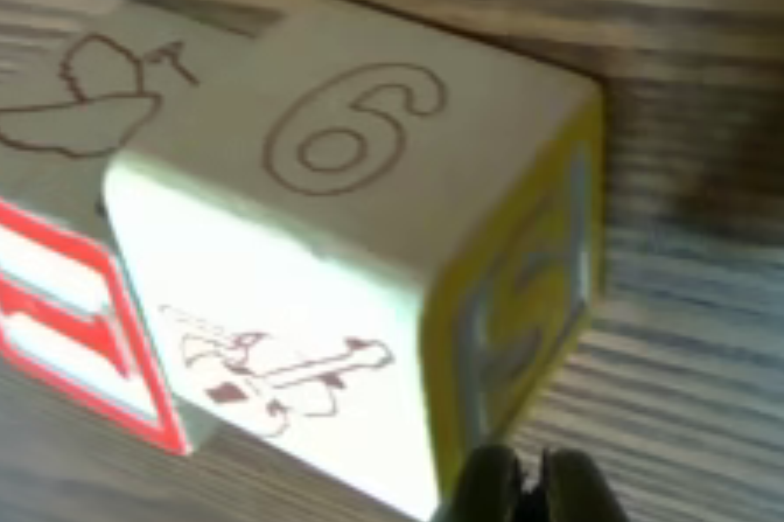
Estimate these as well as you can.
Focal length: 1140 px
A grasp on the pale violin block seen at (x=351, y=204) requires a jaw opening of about 1.7 inches.
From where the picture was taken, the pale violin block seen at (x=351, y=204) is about 3.4 inches away.
